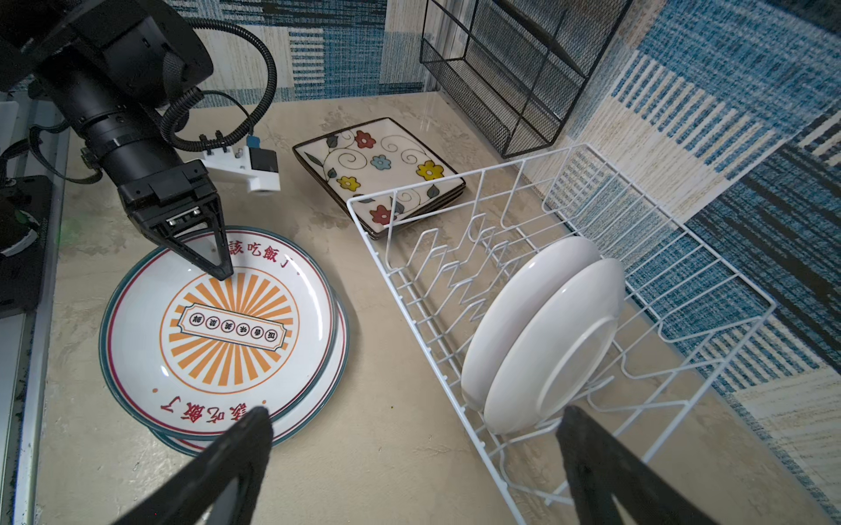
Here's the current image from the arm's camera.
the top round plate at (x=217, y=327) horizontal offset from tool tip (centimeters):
left by 22.3
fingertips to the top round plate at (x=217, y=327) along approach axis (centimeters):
19.9
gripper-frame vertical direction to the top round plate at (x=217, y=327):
down
